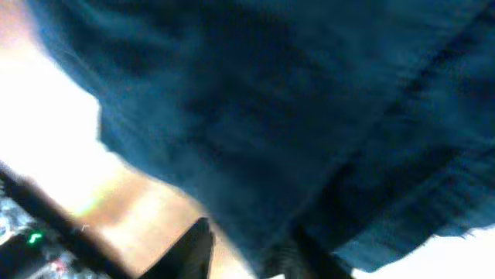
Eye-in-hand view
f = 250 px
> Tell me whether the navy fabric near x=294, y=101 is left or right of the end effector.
Right, as far as I can tell.
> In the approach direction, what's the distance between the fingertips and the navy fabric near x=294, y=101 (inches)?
Around 2.0 inches to go.
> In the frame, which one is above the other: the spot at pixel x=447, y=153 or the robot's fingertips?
The spot at pixel x=447, y=153 appears above the robot's fingertips in the frame.
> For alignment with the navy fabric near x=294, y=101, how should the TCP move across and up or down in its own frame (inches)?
Move 1.0 inches right and 1.4 inches up.
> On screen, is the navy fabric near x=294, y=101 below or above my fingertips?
In the image, the navy fabric near x=294, y=101 is above the fingertips.
